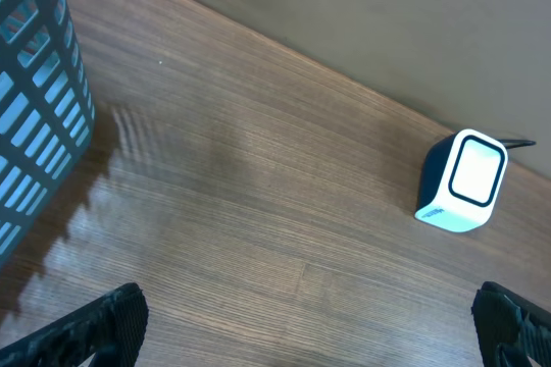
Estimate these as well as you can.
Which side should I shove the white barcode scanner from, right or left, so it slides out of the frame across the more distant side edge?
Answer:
Right
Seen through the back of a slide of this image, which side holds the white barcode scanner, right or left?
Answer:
Left
